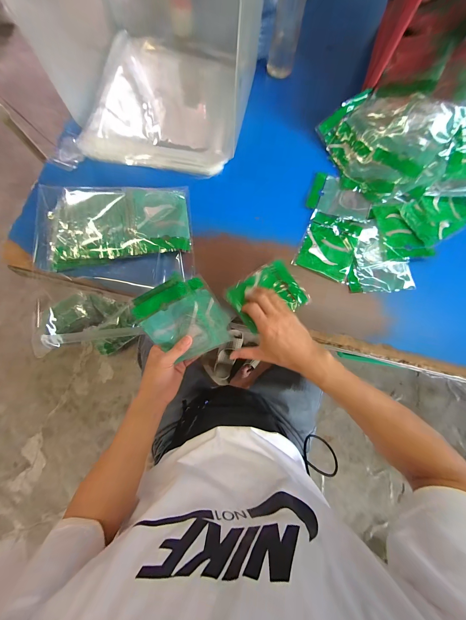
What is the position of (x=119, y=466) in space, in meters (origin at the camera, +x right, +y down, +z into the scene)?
(-0.180, 0.249, 0.360)

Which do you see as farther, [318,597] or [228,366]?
[228,366]

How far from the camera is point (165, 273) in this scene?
0.442 metres

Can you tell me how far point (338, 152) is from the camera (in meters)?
0.510

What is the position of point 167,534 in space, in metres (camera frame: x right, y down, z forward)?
(-0.072, 0.248, 0.249)

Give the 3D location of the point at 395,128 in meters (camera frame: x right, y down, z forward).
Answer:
(0.331, -0.369, 0.461)

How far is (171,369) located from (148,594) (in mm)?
245

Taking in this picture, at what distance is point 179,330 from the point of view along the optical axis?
0.405 metres

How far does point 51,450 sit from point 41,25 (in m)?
1.426

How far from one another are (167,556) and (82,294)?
1173 mm

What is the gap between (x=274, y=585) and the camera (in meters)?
0.198

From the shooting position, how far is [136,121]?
0.628 meters

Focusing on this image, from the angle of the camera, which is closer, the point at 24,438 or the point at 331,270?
the point at 331,270

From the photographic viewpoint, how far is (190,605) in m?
0.183

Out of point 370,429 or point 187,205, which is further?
point 187,205

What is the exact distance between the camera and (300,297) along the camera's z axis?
1.432 feet

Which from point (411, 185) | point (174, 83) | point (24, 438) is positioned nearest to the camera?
point (411, 185)

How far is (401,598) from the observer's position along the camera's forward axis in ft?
0.657

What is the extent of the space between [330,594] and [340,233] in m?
0.514

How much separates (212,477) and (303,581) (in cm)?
17.6

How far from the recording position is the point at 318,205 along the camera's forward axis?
0.491 m

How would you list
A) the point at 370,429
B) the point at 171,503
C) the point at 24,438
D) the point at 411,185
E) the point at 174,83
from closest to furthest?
the point at 171,503 < the point at 370,429 < the point at 411,185 < the point at 174,83 < the point at 24,438

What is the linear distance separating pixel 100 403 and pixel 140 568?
1.062 m
